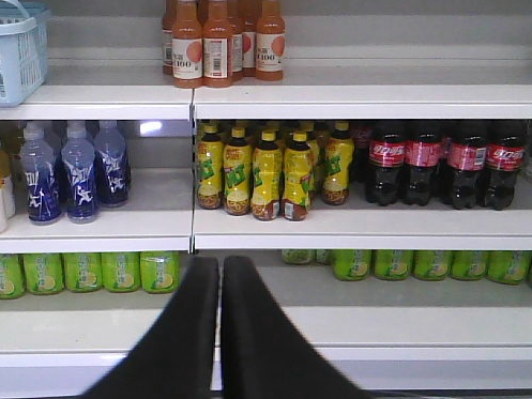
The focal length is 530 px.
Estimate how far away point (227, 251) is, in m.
1.496
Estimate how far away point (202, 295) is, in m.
0.096
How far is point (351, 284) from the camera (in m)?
1.410
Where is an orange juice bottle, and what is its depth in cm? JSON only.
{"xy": [270, 45], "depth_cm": 118.0}
